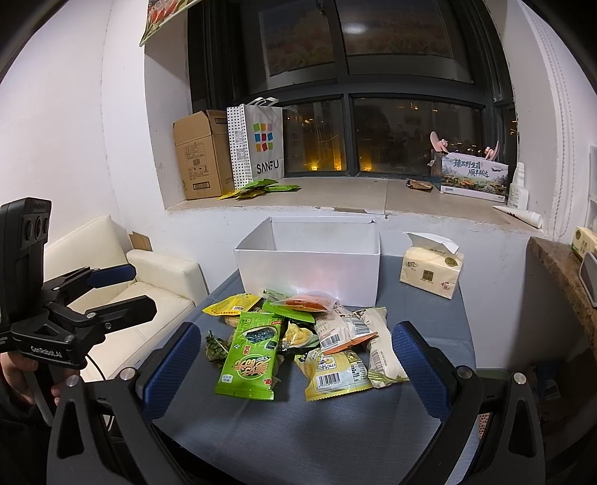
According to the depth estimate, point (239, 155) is 36 inches from the camera.
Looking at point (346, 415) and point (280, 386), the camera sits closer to point (346, 415).
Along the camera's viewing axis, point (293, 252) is 17 inches out.
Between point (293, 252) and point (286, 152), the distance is 37 inches.
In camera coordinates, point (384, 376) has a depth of 9 inches.
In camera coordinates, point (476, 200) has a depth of 25 inches.
